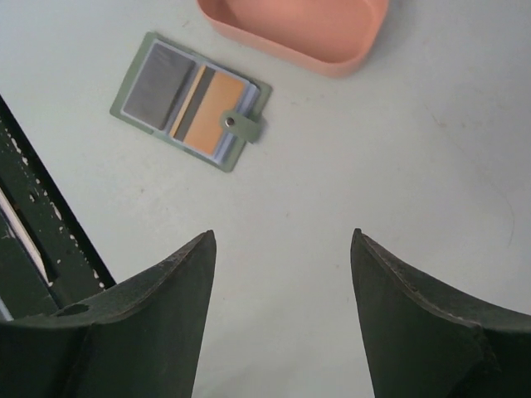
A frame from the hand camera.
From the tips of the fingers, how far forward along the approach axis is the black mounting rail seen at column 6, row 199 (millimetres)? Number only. 190
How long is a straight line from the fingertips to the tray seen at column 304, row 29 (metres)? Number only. 0.307
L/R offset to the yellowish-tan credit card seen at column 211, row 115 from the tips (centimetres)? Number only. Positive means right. -7.7
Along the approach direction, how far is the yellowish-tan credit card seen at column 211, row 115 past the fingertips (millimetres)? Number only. 230
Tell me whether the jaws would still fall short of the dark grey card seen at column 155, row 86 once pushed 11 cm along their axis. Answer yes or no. yes
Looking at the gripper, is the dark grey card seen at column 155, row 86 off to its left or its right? left
